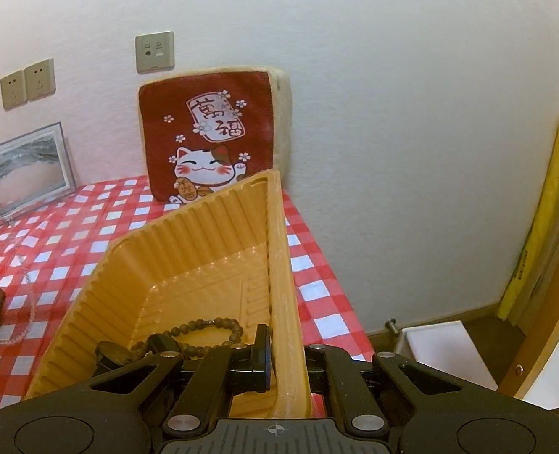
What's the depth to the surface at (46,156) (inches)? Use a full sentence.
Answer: Relative to the camera, the surface at (46,156) sits at a depth of 21.6 inches.
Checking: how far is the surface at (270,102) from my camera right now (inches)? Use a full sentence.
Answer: The depth of the surface at (270,102) is 17.4 inches.
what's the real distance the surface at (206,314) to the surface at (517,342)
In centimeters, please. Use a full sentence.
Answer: The real-world distance between the surface at (206,314) and the surface at (517,342) is approximately 160.3 centimeters.
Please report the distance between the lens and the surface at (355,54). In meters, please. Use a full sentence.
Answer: The depth of the surface at (355,54) is 0.670 meters.
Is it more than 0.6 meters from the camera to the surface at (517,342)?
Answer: Yes.
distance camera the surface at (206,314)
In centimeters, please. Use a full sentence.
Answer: The surface at (206,314) lies at roughly 23.8 centimeters from the camera.
